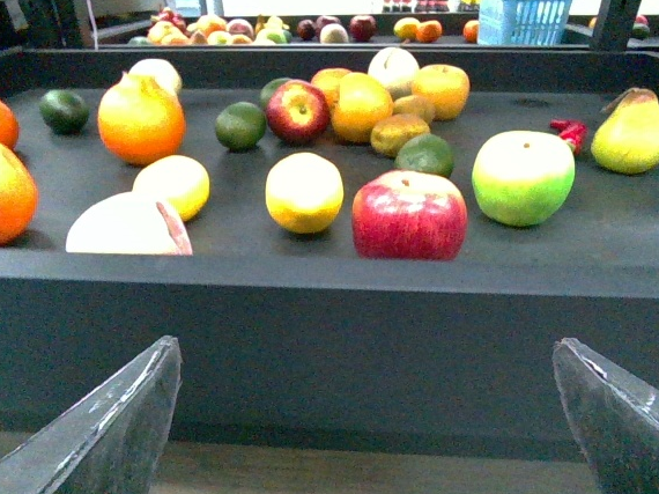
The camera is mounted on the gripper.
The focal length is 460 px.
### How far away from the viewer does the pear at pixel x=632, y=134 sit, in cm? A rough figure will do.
50 cm

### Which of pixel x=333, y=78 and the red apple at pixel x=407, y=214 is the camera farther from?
Pixel x=333, y=78

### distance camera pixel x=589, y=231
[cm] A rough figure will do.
40 cm

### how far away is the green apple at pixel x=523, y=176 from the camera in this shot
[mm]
383 mm

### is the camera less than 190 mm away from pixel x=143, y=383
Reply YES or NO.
YES

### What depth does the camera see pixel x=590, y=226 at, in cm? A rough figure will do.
41 cm

